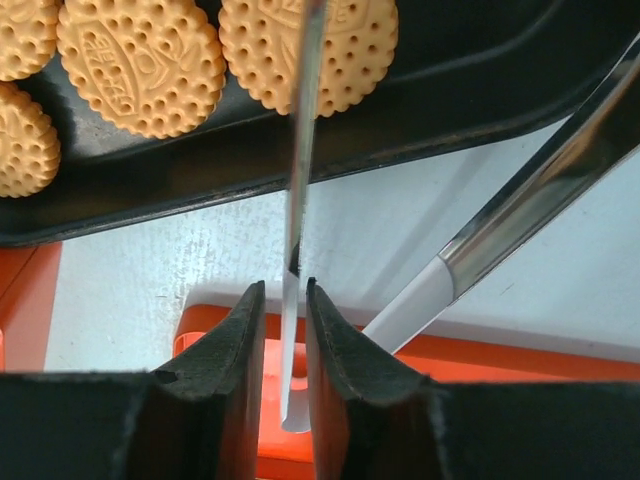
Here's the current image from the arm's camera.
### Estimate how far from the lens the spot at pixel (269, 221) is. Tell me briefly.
Close to 175 millimeters.

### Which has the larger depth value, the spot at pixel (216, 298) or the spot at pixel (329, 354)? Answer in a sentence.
I'd go with the spot at pixel (216, 298).

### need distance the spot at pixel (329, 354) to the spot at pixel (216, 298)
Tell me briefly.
137 millimeters or so.

